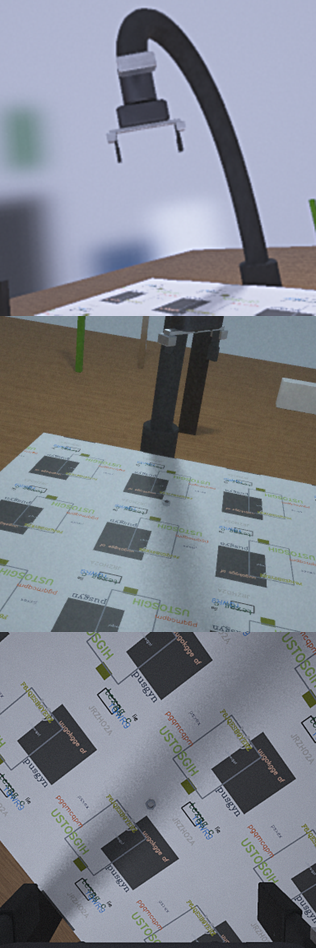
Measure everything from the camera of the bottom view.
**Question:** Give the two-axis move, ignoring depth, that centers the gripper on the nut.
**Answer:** 7mm right, 7mm up.

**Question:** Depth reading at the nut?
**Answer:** ~382mm.

